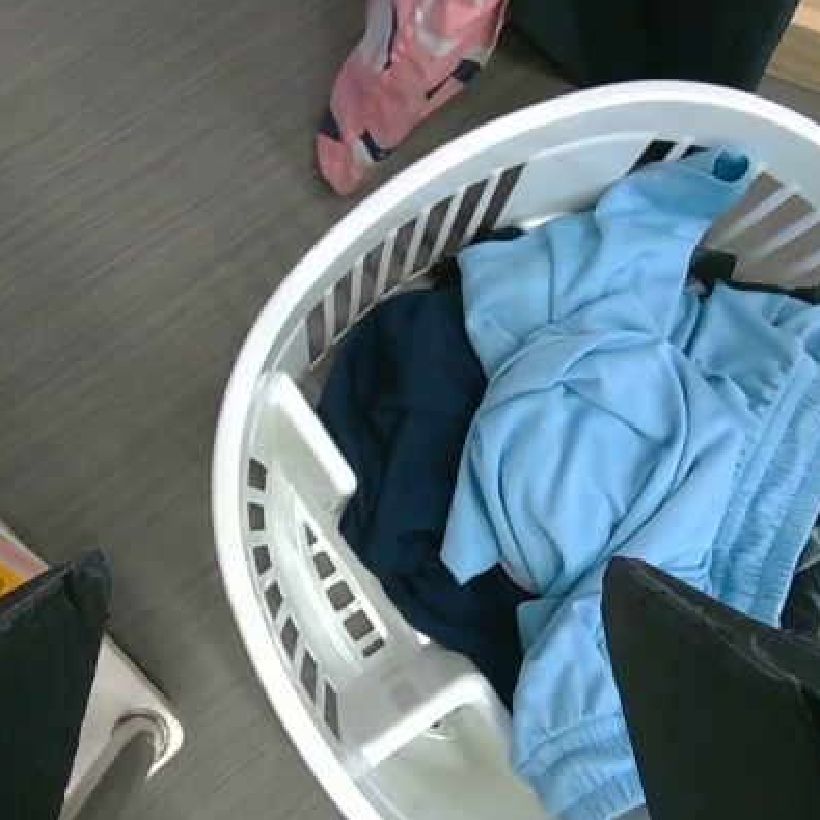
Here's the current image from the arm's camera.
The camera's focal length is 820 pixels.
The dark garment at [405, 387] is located 31.3 cm from the end effector's fingertips.
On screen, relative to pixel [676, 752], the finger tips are higher.
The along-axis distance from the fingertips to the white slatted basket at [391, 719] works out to 8.6 cm.
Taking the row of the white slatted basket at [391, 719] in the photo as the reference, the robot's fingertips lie above it.
